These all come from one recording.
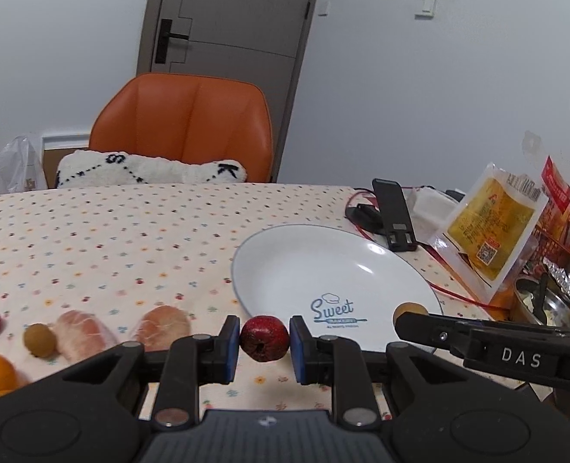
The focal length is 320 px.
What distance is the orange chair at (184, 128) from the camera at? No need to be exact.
31 inches.

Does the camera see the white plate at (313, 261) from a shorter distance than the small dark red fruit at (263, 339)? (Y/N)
N.

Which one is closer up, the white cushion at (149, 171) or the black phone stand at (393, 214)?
The black phone stand.

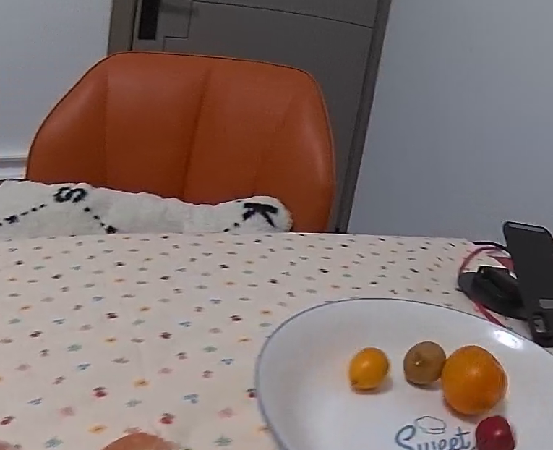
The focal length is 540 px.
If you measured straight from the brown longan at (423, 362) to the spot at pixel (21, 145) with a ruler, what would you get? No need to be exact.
62 inches.

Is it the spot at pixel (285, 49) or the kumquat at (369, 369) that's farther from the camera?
The spot at pixel (285, 49).

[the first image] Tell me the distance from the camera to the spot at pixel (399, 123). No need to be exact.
44 inches.

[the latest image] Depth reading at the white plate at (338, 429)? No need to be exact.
11 inches.

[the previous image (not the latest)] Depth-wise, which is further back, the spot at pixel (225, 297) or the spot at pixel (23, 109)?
The spot at pixel (23, 109).

